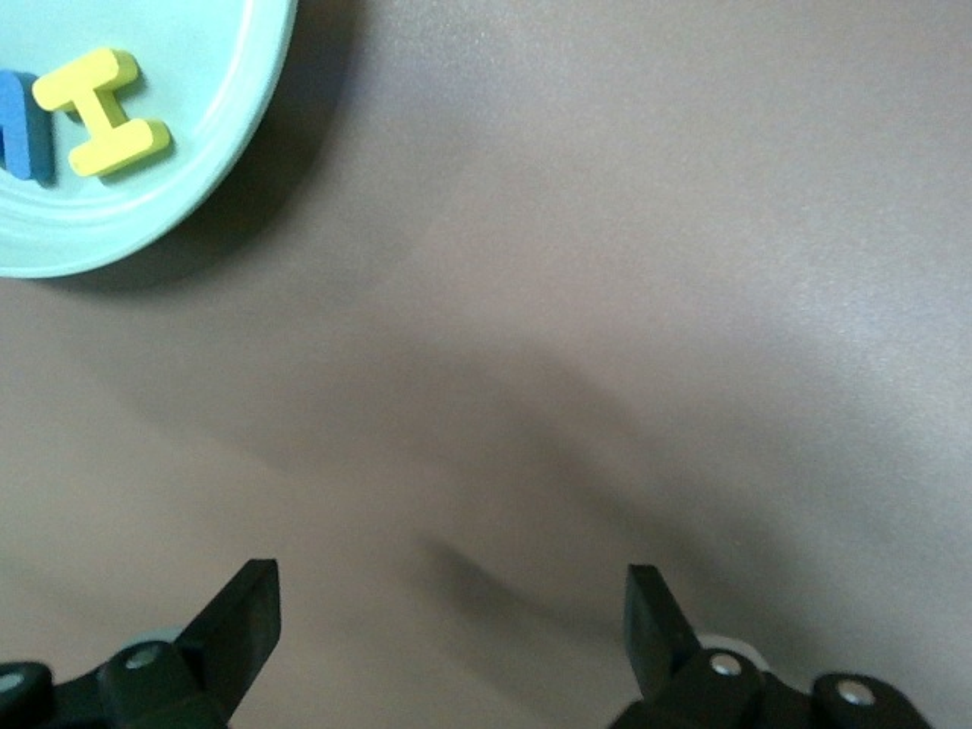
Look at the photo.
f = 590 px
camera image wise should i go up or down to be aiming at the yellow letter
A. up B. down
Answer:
A
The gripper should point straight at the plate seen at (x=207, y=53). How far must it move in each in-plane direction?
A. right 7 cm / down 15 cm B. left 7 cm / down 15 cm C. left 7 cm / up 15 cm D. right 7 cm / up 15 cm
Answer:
C
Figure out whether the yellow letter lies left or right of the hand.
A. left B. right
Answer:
A
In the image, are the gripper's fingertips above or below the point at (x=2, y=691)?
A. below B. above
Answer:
B
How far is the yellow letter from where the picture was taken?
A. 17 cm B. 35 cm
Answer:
A
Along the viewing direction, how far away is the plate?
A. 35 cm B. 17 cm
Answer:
B
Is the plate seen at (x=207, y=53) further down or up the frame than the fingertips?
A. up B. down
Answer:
A
